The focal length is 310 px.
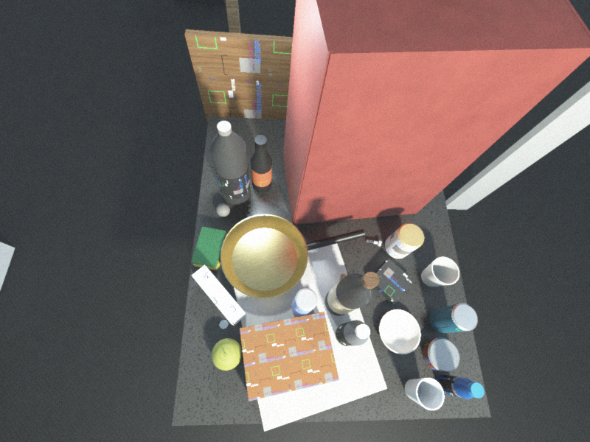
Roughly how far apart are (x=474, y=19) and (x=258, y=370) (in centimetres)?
78.1

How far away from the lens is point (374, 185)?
77.5cm

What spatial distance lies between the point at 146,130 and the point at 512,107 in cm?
205.0

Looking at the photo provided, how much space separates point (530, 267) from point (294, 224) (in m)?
1.738

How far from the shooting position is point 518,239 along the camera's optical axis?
1.969 m

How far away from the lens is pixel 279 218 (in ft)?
2.979

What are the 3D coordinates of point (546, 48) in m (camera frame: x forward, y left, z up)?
(0.443, -0.355, 0.243)

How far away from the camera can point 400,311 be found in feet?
2.814

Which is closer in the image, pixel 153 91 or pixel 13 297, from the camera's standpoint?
pixel 13 297

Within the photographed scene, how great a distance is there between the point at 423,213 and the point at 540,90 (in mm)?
520

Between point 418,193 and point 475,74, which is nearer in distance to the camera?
point 475,74

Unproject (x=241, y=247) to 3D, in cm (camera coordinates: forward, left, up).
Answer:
(90.7, 15.5, -7.6)

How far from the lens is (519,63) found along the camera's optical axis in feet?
1.516

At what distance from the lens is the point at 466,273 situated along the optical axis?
72.89 inches

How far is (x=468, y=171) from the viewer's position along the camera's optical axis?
2.135m

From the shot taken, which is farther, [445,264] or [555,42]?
[445,264]

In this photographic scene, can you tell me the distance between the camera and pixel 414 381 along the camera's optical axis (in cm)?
76.4
